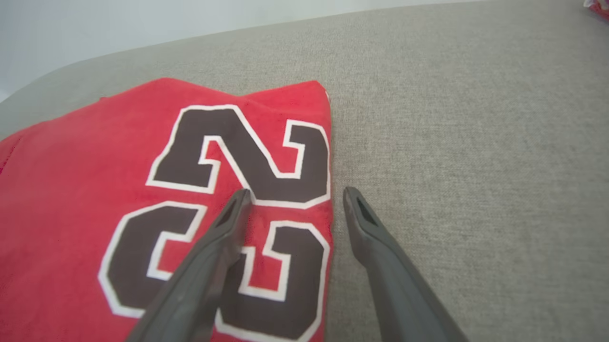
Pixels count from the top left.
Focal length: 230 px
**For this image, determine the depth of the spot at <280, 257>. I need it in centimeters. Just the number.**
8

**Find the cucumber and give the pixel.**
no cucumber visible

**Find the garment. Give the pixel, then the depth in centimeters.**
<119, 199>, 10cm

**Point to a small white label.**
not in frame

